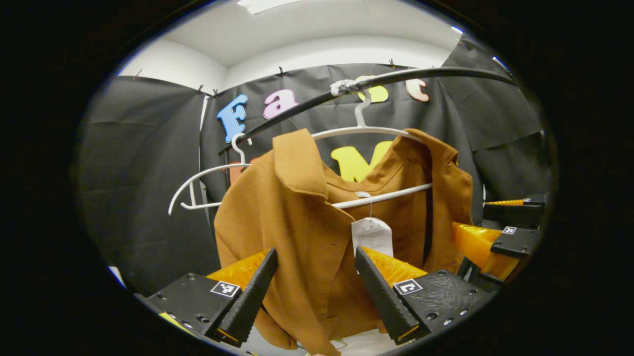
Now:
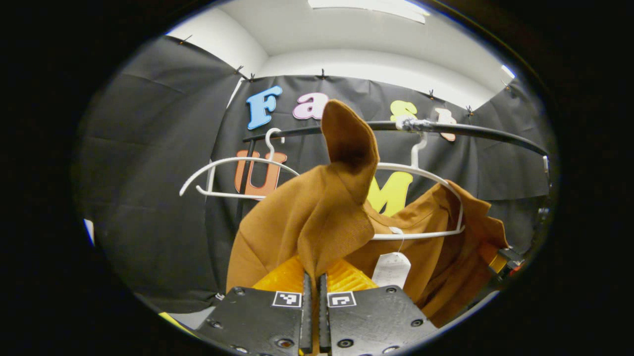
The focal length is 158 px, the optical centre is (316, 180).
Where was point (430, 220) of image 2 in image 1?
[402, 177]
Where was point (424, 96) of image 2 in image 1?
[385, 67]
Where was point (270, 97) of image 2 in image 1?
[238, 106]
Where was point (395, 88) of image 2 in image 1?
[355, 66]
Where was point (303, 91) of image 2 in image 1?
[268, 92]
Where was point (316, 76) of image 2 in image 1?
[276, 75]
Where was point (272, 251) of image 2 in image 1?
[239, 239]
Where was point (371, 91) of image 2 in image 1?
[332, 74]
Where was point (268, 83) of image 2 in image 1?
[233, 94]
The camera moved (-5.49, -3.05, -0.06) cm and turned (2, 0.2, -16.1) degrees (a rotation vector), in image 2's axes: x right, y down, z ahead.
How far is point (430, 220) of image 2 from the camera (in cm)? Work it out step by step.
In image 1: (402, 177)
Lens distortion: too large to triangulate
Depth ≈ 17.7 cm
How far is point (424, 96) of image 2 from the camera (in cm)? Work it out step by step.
In image 1: (385, 67)
Lens distortion: too large to triangulate
Depth ≈ 74.3 cm
